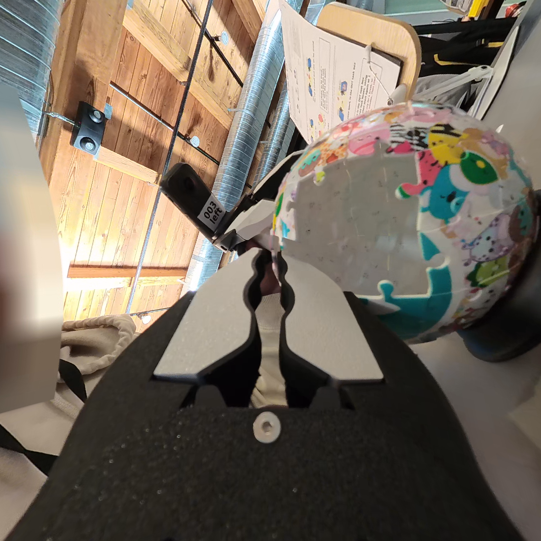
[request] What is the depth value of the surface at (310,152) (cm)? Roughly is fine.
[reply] 11
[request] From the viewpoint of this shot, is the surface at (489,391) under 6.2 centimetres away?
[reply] No.
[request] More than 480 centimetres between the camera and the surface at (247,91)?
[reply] No.
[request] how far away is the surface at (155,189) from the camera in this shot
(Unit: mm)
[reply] 2897
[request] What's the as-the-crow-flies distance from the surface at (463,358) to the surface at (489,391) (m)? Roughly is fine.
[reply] 0.03
